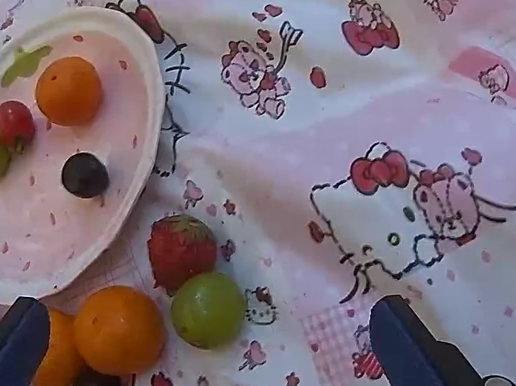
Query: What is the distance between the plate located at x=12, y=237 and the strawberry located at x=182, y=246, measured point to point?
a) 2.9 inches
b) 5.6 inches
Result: b
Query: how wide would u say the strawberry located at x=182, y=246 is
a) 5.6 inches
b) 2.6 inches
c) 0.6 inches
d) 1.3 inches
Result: d
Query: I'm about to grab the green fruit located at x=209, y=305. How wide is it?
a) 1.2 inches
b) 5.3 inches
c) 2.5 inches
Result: a
